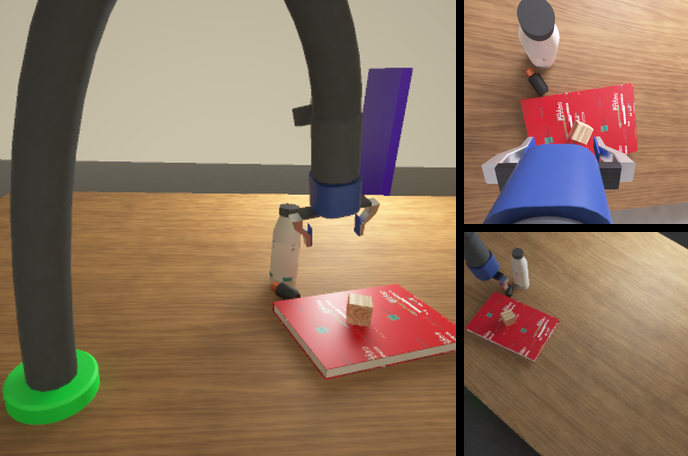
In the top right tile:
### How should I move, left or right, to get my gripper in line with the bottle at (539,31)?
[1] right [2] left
2

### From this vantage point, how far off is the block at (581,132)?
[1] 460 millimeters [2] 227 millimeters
2

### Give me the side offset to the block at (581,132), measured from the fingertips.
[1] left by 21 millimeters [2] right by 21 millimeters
2

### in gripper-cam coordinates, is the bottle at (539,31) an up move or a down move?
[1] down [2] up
2

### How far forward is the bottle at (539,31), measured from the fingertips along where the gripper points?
7 millimeters

